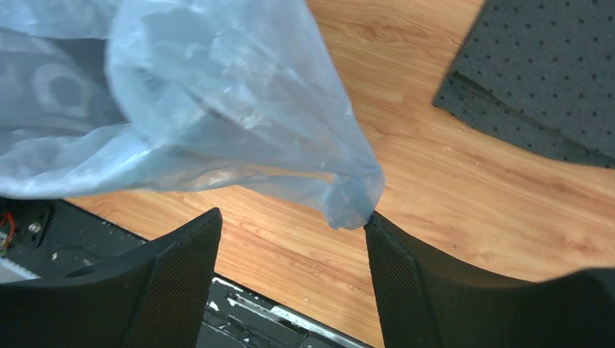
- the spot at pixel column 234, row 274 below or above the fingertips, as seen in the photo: below
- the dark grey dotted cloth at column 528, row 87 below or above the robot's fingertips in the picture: above
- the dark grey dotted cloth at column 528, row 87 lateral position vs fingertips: right 0.246 metres
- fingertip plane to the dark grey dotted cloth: 0.204 metres
